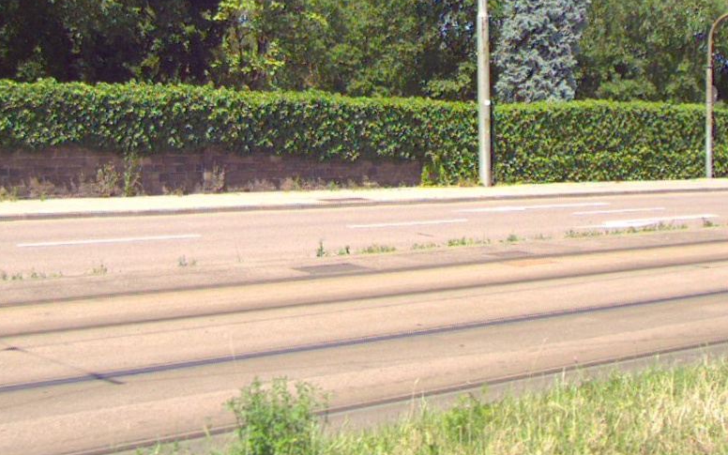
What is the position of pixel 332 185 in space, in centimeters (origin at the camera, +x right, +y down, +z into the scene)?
(-82, -101, 2304)

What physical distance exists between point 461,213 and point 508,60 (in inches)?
557

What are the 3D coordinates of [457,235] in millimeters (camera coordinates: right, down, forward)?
(1360, 91, 14371)

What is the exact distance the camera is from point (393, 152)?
25462 millimetres

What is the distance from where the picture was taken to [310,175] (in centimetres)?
2378

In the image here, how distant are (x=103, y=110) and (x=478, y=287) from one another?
12623mm

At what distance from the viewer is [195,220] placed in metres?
15.8

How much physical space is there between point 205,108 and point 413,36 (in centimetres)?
1726

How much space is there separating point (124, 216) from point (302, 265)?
599cm

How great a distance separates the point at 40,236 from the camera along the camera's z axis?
13.2 meters

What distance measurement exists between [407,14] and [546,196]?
16.3 m

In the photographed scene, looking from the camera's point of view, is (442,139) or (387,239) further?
(442,139)

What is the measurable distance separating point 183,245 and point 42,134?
7953mm

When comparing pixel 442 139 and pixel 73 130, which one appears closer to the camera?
pixel 73 130

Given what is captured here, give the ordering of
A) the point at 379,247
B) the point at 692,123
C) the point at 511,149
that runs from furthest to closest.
the point at 692,123, the point at 511,149, the point at 379,247

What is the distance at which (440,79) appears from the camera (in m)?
37.3

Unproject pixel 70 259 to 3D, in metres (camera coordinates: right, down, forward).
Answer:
(-3.73, 0.41, 11.52)

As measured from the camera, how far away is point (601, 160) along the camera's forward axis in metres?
30.6

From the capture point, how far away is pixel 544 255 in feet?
40.3

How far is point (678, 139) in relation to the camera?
32911mm

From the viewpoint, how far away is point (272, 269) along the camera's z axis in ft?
35.5

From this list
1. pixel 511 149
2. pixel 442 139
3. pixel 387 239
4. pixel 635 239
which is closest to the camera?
pixel 387 239
